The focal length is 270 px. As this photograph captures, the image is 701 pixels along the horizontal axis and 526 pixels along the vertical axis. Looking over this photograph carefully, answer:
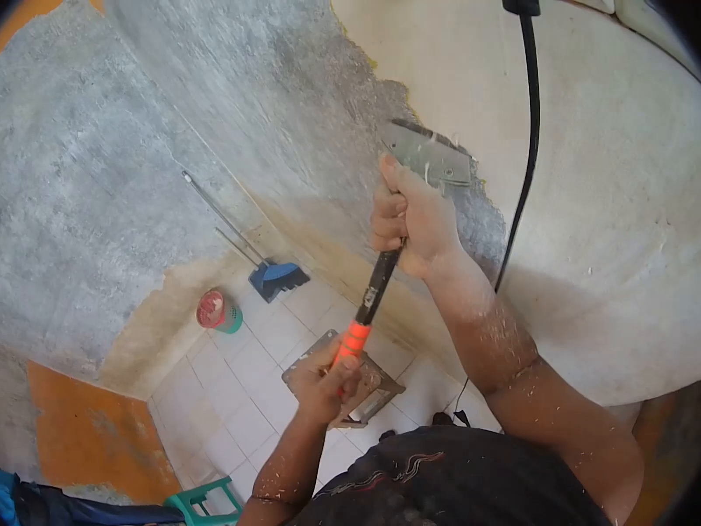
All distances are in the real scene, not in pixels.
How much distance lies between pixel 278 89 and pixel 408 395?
1.396 m

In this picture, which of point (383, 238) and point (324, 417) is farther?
point (324, 417)

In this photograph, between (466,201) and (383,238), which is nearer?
(383,238)

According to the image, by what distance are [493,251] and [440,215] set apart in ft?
0.424

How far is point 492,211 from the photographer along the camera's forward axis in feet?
0.811

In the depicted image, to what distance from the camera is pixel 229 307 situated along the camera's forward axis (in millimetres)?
1731

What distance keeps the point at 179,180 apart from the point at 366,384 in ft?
4.506

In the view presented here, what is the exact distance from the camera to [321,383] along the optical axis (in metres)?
0.272

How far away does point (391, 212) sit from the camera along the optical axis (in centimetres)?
23.7

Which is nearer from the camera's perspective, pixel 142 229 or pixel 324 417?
pixel 324 417

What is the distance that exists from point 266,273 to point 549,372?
1.768 meters

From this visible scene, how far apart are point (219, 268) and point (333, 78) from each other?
5.636 feet

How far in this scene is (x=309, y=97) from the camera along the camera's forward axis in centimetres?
31.0

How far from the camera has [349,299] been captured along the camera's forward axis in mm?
1675

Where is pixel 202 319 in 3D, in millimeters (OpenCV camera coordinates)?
(-1050, 397, 1685)

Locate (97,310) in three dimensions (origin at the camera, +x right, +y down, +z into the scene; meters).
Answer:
(-1.565, 0.283, 1.100)

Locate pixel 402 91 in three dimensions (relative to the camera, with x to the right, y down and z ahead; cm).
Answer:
(5.0, -15.6, 20.7)

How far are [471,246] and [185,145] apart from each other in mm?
1435

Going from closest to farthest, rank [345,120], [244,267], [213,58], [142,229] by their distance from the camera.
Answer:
[345,120] < [213,58] < [142,229] < [244,267]

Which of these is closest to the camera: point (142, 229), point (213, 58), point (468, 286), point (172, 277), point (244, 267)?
point (468, 286)

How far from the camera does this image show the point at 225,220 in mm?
1560

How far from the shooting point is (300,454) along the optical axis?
0.286 metres

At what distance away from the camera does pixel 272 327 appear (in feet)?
5.632
